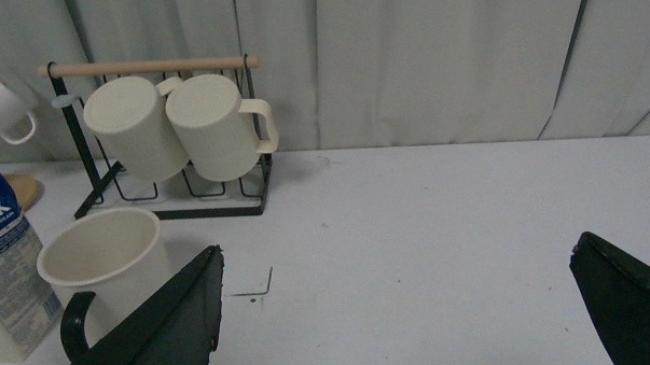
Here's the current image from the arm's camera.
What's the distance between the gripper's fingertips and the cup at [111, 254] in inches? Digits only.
15.6
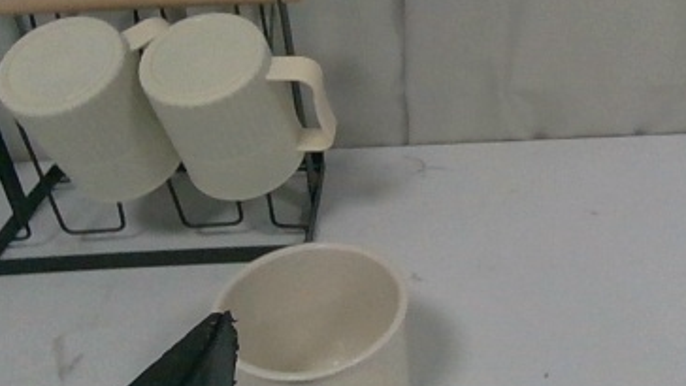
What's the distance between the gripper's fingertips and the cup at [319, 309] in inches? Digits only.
13.4
